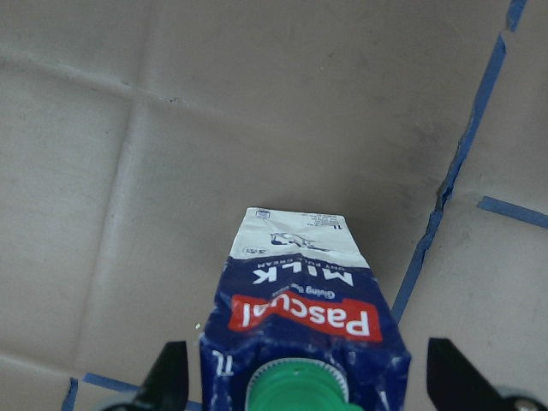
line length pixel (490, 312) to the green cap at (295, 385)	26.4cm.
the green cap at (295, 385) camera distance	11.9cm.
measured depth of pixel (45, 247)	31.3cm.
further back: pixel (433, 348) or pixel (175, 149)	Pixel (175, 149).
distance pixel (45, 247) to pixel (175, 149)	13.1cm.
depth reading for pixel (484, 349)	32.7cm.
depth to pixel (403, 228)	30.7cm.
distance from camera to pixel (490, 312)	32.0cm.
